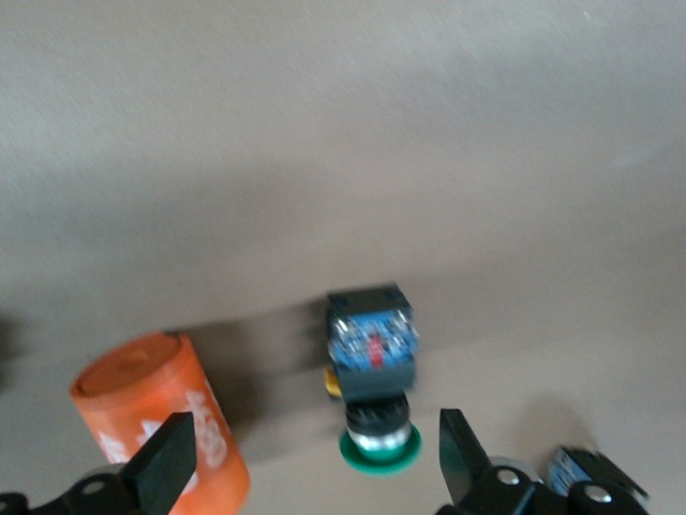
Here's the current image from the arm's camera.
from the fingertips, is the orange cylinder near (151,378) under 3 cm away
no
